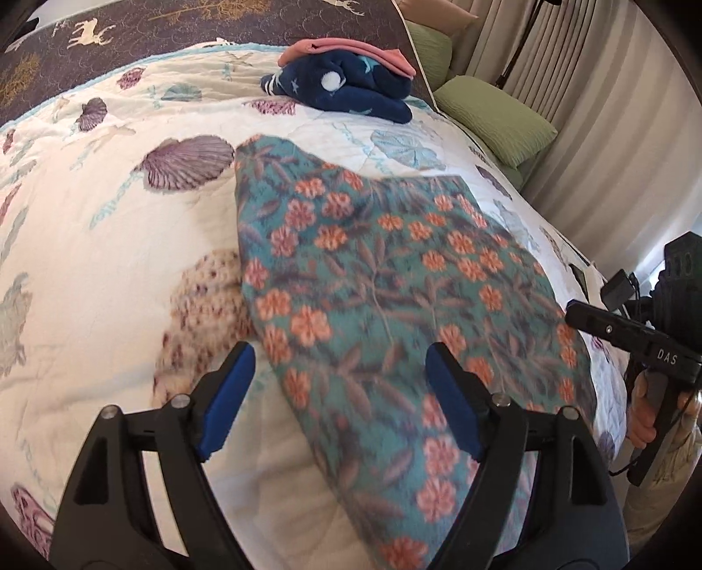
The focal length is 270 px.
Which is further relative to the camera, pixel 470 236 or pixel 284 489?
pixel 470 236

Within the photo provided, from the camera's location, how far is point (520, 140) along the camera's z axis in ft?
2.350

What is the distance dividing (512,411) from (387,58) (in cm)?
46.0

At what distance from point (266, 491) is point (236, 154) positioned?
0.216 metres

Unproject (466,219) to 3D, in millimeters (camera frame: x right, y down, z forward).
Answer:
(104, -48, 201)

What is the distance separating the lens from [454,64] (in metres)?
0.999

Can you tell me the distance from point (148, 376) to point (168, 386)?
1.4 centimetres

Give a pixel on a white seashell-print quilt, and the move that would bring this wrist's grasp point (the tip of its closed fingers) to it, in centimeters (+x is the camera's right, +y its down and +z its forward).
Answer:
[110, 245], offset (-17.5, -5.9, 1.9)

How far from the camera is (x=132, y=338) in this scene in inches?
4.66

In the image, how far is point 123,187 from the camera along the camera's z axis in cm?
18.8

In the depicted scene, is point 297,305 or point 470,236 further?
point 470,236

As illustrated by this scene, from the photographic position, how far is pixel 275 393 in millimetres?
124

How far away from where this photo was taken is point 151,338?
12.2cm

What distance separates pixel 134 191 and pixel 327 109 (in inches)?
11.47

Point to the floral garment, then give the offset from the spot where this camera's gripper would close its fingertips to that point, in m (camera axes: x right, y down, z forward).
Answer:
(385,279), offset (0.027, -0.033, 0.026)

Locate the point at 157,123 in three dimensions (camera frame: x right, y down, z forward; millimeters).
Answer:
(-261, -220, 274)

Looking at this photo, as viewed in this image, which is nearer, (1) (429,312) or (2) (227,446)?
(2) (227,446)

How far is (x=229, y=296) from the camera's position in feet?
0.480

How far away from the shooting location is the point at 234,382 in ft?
0.283
